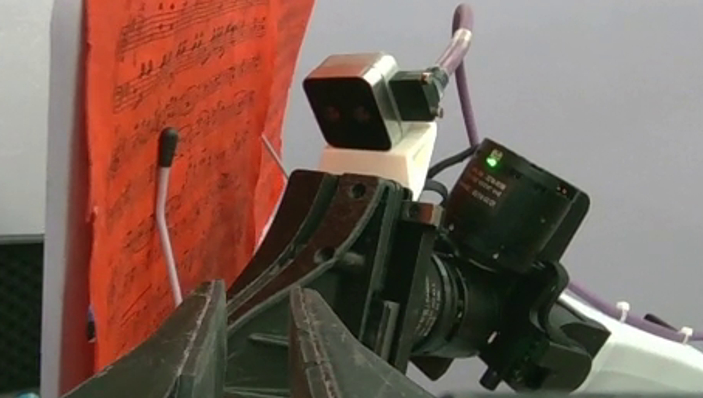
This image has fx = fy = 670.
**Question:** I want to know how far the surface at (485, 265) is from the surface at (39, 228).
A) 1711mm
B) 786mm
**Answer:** B) 786mm

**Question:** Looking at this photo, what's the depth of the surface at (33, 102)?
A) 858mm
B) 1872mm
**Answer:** A) 858mm

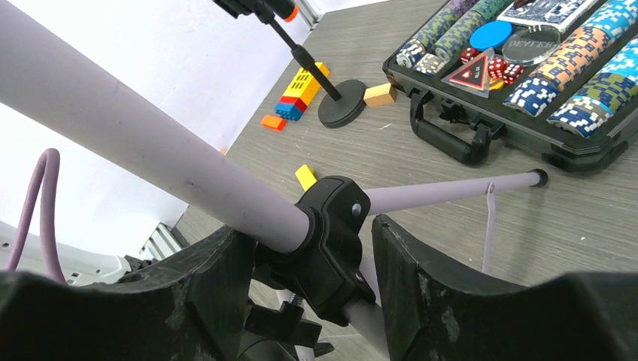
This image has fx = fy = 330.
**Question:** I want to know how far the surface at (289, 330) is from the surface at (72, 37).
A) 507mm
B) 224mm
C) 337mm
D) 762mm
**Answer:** D) 762mm

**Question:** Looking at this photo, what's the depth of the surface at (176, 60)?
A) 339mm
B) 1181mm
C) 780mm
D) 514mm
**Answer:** C) 780mm

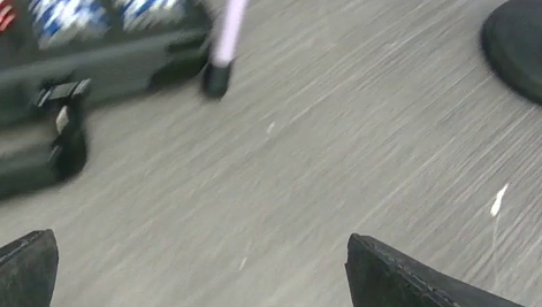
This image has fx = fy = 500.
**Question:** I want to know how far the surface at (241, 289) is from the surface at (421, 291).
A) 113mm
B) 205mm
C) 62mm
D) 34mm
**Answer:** B) 205mm

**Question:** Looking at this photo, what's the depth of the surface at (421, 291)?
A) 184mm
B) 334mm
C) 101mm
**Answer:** C) 101mm

